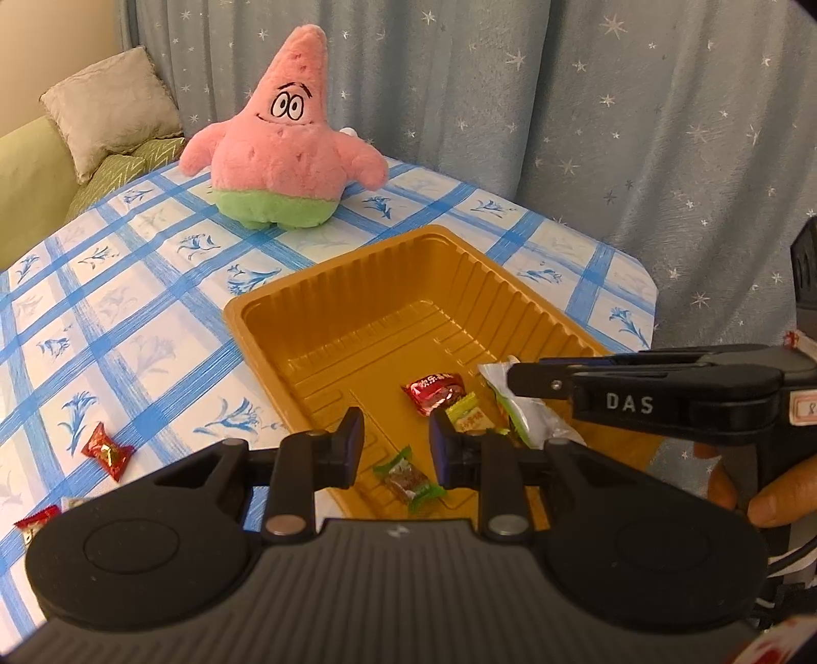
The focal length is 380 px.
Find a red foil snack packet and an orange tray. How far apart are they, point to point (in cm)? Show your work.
Red foil snack packet: pixel (435, 390), depth ≈ 28.4 cm
Orange tray: pixel (330, 337), depth ≈ 32.8 cm
Gap across the image ≈ 9.5 cm
Depth gap = 32.8 − 28.4 = 4.4 cm
Straight-line distance = √(gap across the image² + depth gap²) = √(9.5² + 4.4²) = 10.5 cm
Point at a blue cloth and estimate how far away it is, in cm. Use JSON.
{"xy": [115, 333], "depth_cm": 31.9}
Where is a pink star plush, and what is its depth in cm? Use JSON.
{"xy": [282, 167], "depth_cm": 36.2}
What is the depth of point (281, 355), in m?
0.301
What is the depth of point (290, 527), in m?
0.059
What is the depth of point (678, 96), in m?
0.344
